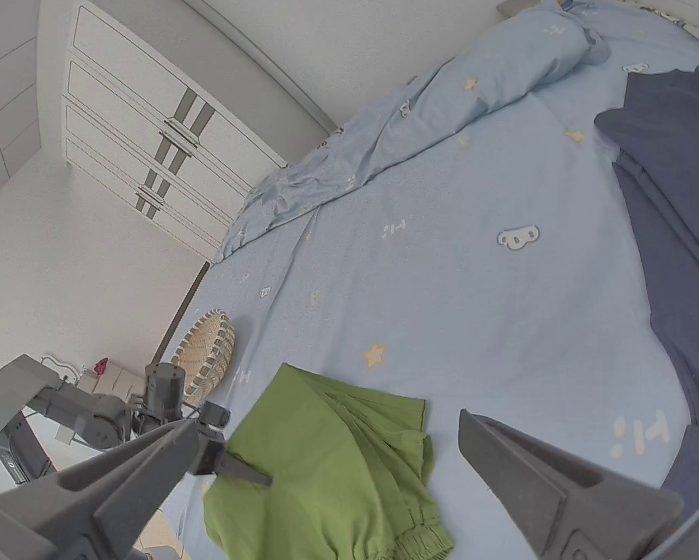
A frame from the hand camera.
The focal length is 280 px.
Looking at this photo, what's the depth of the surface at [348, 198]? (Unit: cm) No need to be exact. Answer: 72
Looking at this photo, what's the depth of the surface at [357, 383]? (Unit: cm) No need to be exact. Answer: 37
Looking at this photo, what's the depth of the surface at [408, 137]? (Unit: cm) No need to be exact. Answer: 61
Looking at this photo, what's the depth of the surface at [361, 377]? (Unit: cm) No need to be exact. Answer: 37
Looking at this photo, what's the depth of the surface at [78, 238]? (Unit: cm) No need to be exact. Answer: 238
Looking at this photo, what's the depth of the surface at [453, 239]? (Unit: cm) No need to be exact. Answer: 40
